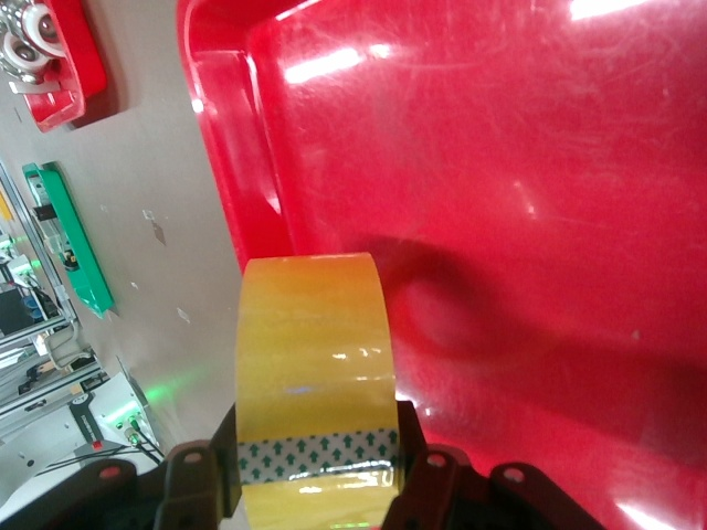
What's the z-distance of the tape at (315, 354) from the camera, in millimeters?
124 millimeters.

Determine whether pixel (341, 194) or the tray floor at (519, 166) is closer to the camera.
The tray floor at (519, 166).

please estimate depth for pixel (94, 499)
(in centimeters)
9.8 centimeters.

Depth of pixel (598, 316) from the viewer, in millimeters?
147 millimeters.

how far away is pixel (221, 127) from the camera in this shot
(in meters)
0.240 meters.

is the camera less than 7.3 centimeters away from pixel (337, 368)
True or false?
False.

